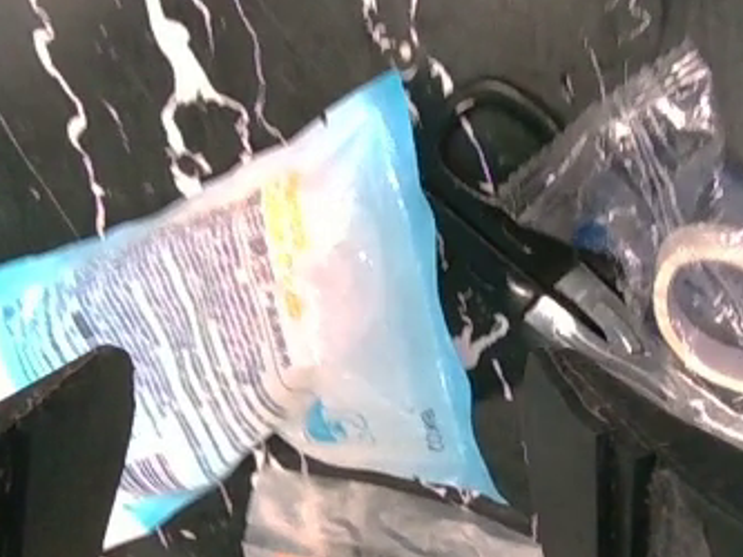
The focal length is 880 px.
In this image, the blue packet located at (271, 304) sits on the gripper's left.
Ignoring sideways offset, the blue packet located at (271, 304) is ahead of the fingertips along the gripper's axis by 3.6 cm.
